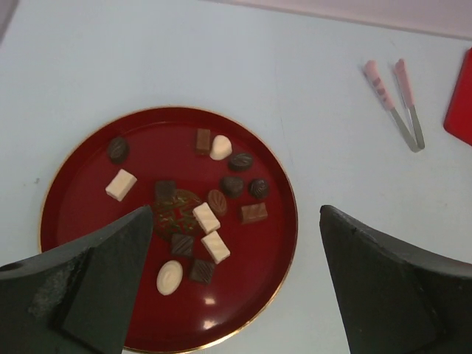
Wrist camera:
[request] When the lone cream square located at (121, 184) is pulled away from the chocolate located at (206, 218), which side of the lone cream square located at (121, 184) goes first, right or left?
[reply] left
[request] Viewing this image upside down (turned, not mirrored), which side of the lone cream square located at (121, 184) is the chocolate located at (206, 218) on, right or left?
[reply] left
